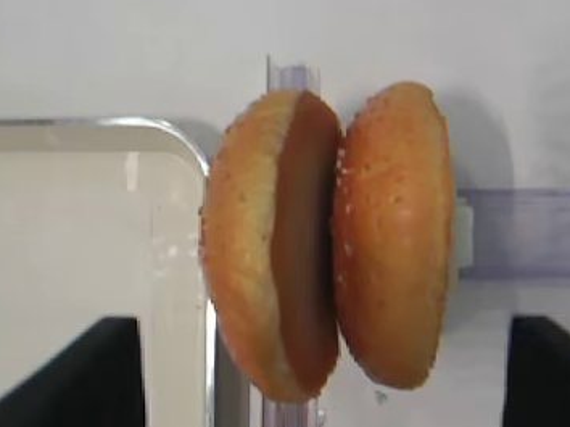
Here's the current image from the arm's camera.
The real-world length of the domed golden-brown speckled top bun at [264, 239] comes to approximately 8.6 centimetres.
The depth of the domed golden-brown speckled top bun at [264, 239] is 19.7 centimetres.
